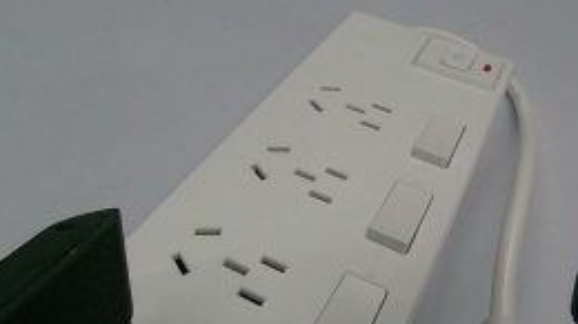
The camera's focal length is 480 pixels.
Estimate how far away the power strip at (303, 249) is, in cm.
15.3
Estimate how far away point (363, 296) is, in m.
0.138
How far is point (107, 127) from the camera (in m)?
0.212
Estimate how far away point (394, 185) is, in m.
0.168
